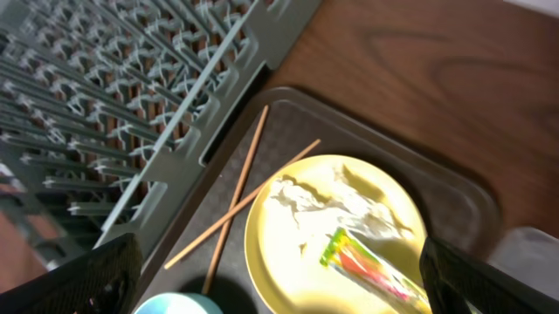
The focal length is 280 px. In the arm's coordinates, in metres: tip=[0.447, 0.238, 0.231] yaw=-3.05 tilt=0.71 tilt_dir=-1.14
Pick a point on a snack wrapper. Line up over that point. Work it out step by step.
Snack wrapper: at (348, 256)
Where the gripper would land: (333, 236)
Error right in the image ≈ 0.013 m
Error up in the image ≈ -0.020 m
Image right, in the arm's axes = (cos(yaw), sin(yaw)) = (cos(-3.05), sin(-3.05)) = (-0.996, -0.091)
Image up, in the arm's axes = (-sin(yaw), cos(yaw)) = (0.091, -0.996)
Move = error right × image right + error up × image up = 0.013 × (-0.996, -0.091) + (-0.020) × (0.091, -0.996) = (-0.015, 0.019) m
Goal = tip + move = (0.447, 0.238) + (-0.015, 0.019) = (0.432, 0.257) m
Distance to move = √((-0.015)² + 0.019²) = 0.024 m
Lined up to begin with (within 0.02 m)? 0.024 ≥ 0.02, so no
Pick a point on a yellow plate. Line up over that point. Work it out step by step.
Yellow plate: at (300, 287)
Where the gripper would land: (333, 236)
Error right in the image ≈ -0.040 m
Error up in the image ≈ -0.056 m
Image right, in the arm's axes = (cos(yaw), sin(yaw)) = (cos(-3.05), sin(-3.05)) = (-0.996, -0.091)
Image up, in the arm's axes = (-sin(yaw), cos(yaw)) = (0.091, -0.996)
Move = error right × image right + error up × image up = -0.040 × (-0.996, -0.091) + (-0.056) × (0.091, -0.996) = (0.035, 0.059) m
Goal = tip + move = (0.447, 0.238) + (0.035, 0.059) = (0.482, 0.297) m
Distance to move = √(0.035² + 0.059²) = 0.069 m
Lined up to begin with (within 0.02 m)? 0.069 ≥ 0.02, so no
